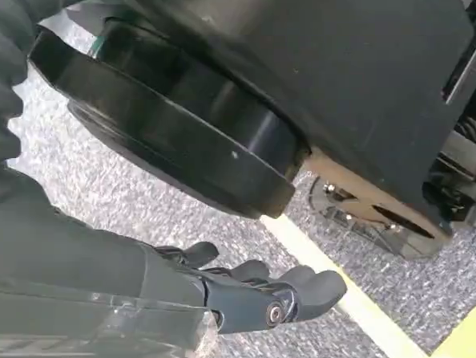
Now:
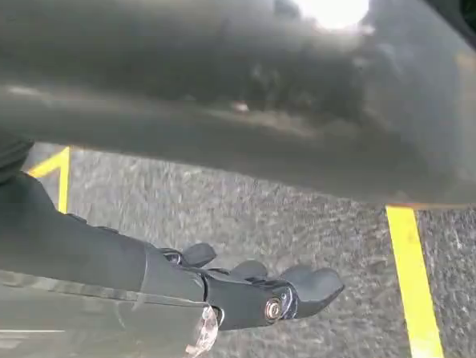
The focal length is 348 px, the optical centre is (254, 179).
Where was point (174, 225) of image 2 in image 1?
[162, 216]
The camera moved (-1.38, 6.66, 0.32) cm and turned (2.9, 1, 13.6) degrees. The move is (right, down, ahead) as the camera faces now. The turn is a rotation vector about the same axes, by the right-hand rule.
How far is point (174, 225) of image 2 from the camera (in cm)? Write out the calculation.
Same point in image 1: (162, 216)
Lens distortion: small
Without the rotation = (162, 216) rotated by (-2.9, -1, -13.6) degrees = (168, 256)
Parallax in y = 256 - 225 = 31 px
Pixels from centre = 256 - 179 = 77 px
Depth = (focal length × move down - pixels from centre × move ahead) / parallax = (348 × 6.66 - 77 × 0.32) / 31 = (2317.68 - 24.64) / 31 = 2293.04 / 31 = 74.0 cm
